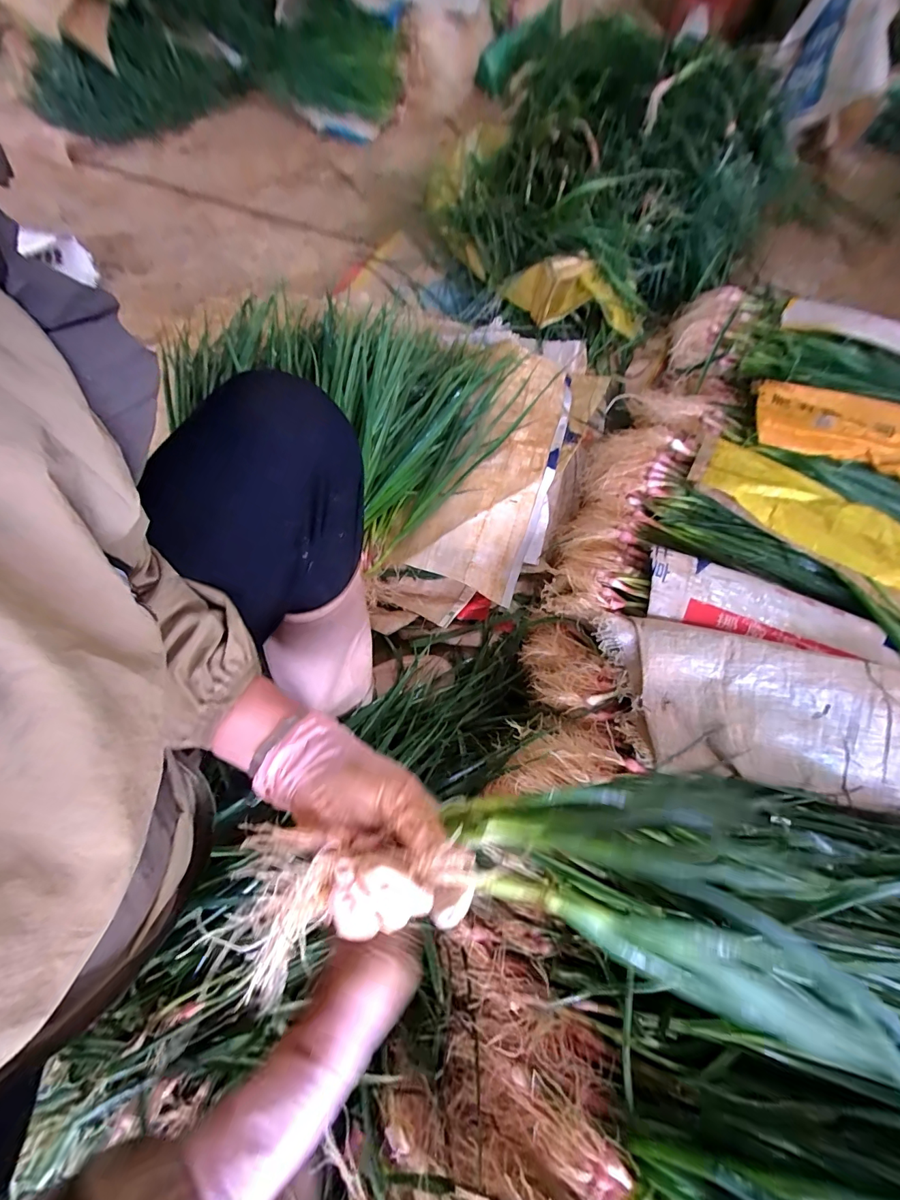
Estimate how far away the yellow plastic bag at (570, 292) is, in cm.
103.3
